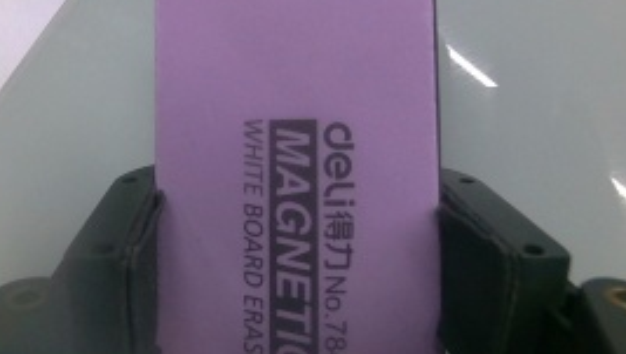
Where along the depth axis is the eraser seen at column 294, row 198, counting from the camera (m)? 0.087
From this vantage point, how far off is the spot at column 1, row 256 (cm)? 15.5
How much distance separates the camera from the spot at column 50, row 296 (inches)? 2.5
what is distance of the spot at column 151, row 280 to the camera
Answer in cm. 8.1
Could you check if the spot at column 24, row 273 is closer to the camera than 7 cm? Nope.
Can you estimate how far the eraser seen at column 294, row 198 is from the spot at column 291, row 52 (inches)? 1.0
